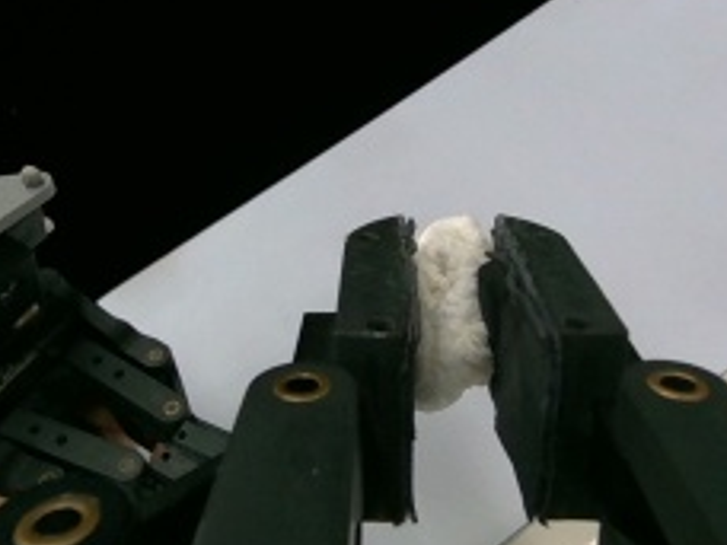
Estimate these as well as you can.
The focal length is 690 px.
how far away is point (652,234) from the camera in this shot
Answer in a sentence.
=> From the viewpoint of this photo, point (652,234) is 29.6 centimetres away.
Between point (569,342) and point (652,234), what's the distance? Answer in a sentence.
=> The straight-line distance between point (569,342) and point (652,234) is 24.9 centimetres.
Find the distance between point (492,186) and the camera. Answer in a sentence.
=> Point (492,186) appears at a camera distance of 37.2 centimetres.
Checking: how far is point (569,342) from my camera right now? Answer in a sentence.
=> The camera is separated from point (569,342) by 7.1 centimetres.
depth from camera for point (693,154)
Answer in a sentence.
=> The distance from the camera to point (693,154) is 31.5 centimetres.
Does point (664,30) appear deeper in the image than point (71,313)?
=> Yes
